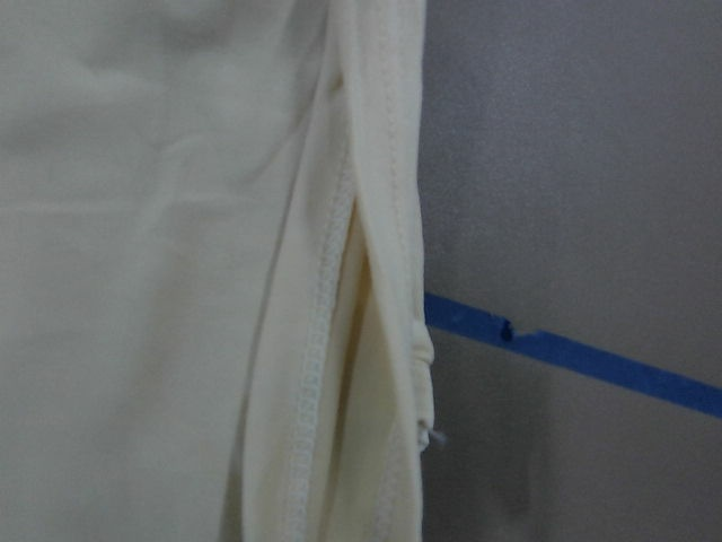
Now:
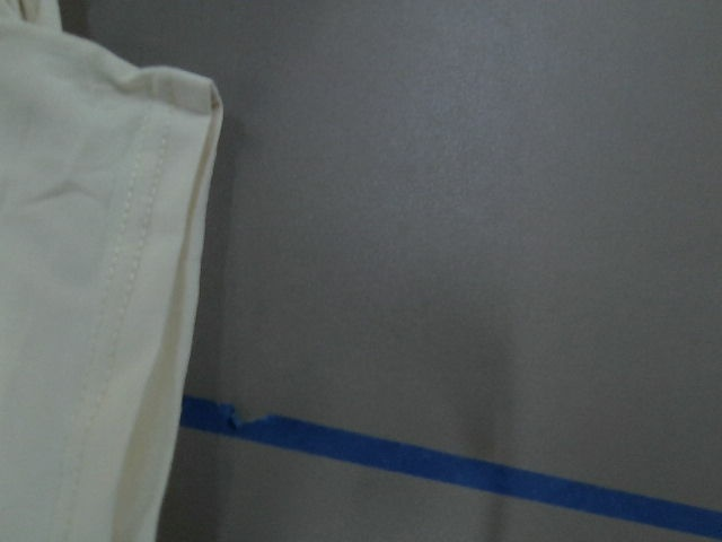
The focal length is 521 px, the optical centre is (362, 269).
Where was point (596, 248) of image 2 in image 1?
out of view
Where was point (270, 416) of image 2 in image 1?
[539, 332]
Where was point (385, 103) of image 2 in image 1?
[638, 42]
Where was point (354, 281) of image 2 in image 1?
[614, 209]
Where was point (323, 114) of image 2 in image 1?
[583, 48]
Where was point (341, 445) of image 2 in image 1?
[604, 366]
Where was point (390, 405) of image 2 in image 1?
[648, 332]
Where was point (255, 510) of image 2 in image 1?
[527, 423]
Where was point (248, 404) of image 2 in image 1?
[520, 319]
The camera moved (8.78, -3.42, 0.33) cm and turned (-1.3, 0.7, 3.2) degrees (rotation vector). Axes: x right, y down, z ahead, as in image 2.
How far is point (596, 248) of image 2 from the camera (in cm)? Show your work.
Match in image 1: out of view, so can't triangulate
Estimated depth: about 19.4 cm
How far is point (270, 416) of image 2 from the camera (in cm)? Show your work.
Match in image 1: (539, 332)
Lens distortion: small
With the camera's turn undone = (539, 332) rotated by (1.3, -0.7, -3.2) degrees = (534, 310)
Shift in x = 534 - 270 = 264 px
Pixels from centre = 534 - 362 = 172 px
Depth = (focal length * move right - pixels from centre * move ahead) / shift = (521 * 8.78 - 172 * 0.33) / 264 = (4574.38 - 56.76) / 264 = 4517.62 / 264 = 17.1 cm
